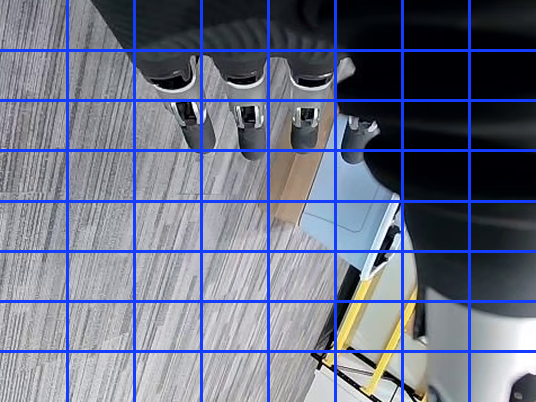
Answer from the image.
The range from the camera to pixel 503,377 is 59 millimeters.
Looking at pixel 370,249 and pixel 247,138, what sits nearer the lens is pixel 247,138.
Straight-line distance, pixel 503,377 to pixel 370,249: 954 millimeters.
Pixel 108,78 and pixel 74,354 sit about 597 millimeters from each other.
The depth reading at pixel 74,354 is 773 millimeters.
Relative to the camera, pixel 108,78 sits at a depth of 611 millimeters.
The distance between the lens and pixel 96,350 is 819 millimeters.
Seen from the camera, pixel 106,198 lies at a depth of 695 millimeters.
